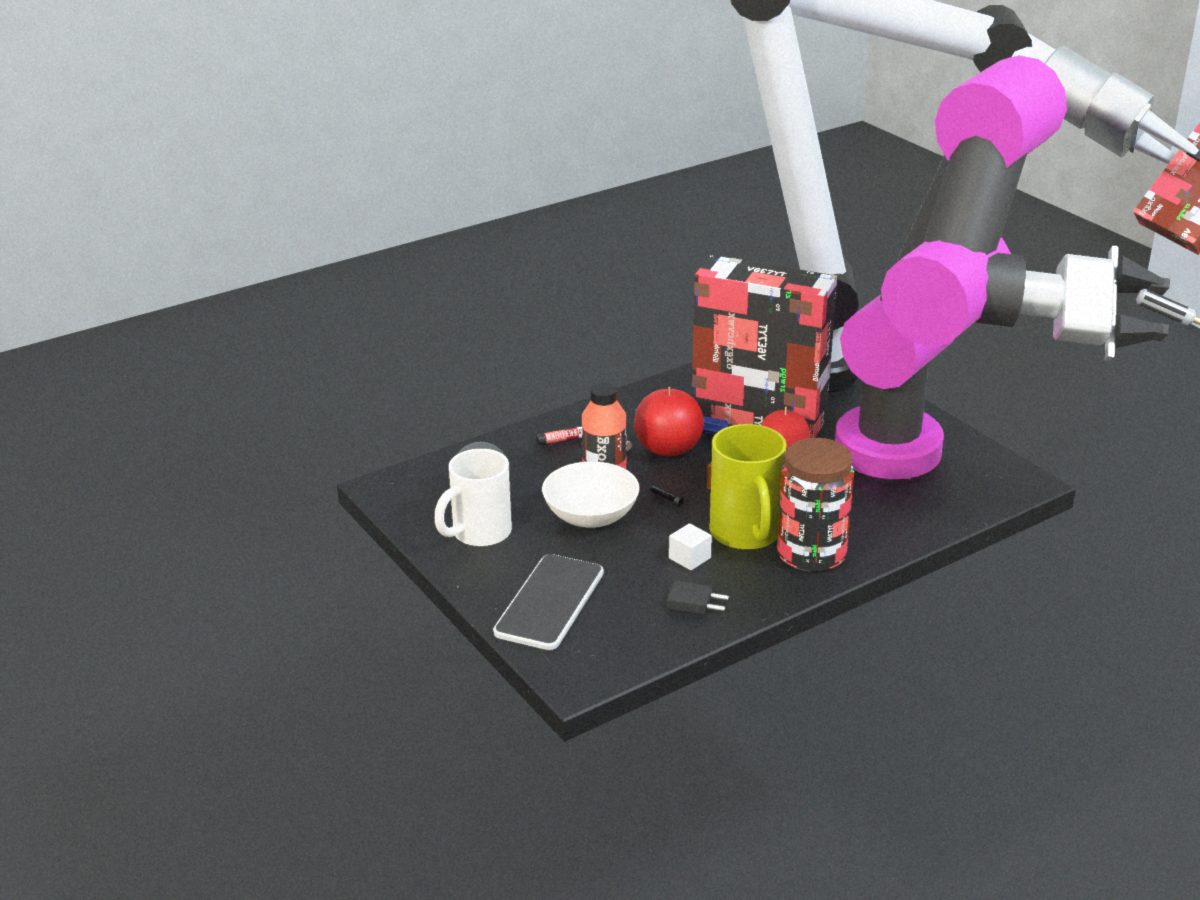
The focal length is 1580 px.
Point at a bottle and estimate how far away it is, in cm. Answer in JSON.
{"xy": [604, 427], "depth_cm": 182.2}
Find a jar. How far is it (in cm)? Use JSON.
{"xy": [815, 504], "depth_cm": 166.4}
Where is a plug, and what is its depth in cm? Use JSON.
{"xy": [692, 597], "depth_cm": 165.8}
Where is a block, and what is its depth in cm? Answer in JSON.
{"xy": [690, 546], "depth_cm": 170.5}
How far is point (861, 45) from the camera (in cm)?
468.1
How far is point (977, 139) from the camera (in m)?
1.602
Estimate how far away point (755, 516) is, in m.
1.731
